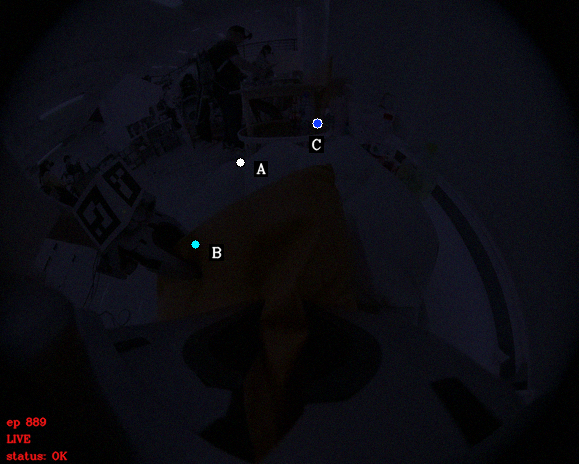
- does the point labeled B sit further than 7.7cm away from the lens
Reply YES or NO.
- YES.
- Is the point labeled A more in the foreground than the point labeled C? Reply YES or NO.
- YES.
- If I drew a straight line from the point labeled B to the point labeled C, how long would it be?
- It comes to 105.4cm.
